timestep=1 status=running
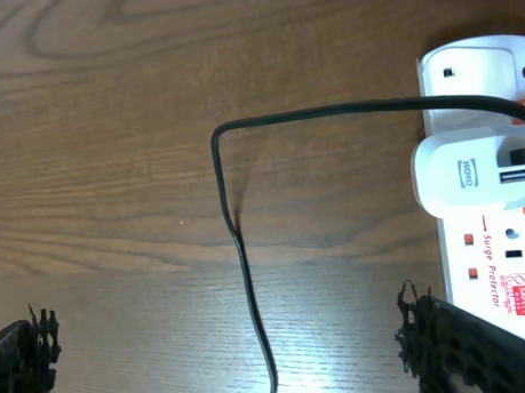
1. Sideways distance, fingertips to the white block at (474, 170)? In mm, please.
right 145
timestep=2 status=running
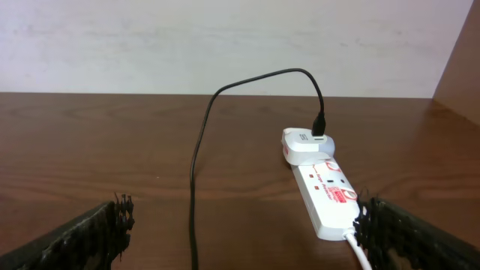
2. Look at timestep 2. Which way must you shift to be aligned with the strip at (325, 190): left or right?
right
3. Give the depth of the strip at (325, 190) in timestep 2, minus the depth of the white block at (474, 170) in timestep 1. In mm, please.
96
